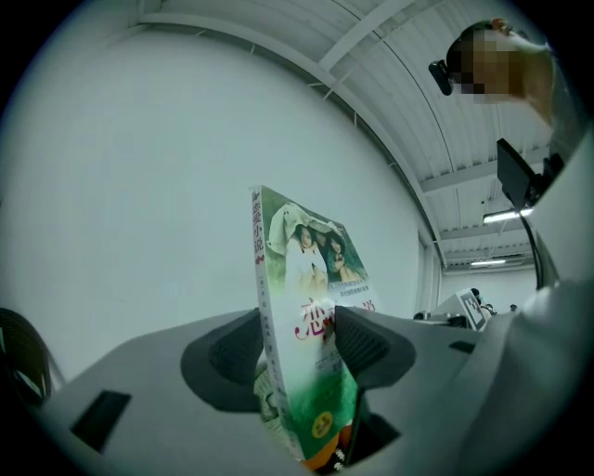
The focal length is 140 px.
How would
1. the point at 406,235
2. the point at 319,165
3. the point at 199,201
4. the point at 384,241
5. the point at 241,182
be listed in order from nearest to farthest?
1. the point at 199,201
2. the point at 241,182
3. the point at 319,165
4. the point at 384,241
5. the point at 406,235

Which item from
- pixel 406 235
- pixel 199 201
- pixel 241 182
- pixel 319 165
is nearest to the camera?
pixel 199 201

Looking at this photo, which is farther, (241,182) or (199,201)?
(241,182)

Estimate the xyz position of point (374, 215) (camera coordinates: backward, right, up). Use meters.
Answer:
(-1.024, 0.610, 0.201)

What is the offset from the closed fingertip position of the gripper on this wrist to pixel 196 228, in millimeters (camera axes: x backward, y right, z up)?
(-310, -350, 96)

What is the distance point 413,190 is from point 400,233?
0.952 m

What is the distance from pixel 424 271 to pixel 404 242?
2167mm

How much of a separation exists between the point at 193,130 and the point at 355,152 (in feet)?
3.723

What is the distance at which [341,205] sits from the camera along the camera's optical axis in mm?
821

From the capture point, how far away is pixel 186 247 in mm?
396

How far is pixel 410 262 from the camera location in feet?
4.598

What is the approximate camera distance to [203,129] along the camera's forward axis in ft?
1.468

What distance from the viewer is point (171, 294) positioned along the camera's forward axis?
13.78 inches

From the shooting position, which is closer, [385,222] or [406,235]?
[385,222]

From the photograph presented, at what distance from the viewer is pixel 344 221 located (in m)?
0.821

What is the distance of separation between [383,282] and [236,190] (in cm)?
117.3

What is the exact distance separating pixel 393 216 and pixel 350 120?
105.2cm

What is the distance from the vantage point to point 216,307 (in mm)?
422

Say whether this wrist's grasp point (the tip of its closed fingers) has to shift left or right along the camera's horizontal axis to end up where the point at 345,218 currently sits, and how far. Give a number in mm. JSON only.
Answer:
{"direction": "right", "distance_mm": 287}

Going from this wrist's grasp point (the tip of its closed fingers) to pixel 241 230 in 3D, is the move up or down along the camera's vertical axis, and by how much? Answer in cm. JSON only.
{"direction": "up", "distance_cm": 9.3}

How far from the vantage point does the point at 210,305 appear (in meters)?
0.411

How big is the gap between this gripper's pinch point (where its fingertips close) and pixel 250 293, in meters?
0.444

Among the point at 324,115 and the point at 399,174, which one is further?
the point at 399,174

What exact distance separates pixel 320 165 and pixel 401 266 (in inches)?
48.90

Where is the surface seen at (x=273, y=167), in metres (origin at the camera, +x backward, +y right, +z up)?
(-0.609, -0.110, 0.339)

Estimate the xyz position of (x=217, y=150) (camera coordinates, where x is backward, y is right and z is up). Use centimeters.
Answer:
(-47.9, -32.7, 37.4)

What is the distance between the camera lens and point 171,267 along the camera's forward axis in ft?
1.190
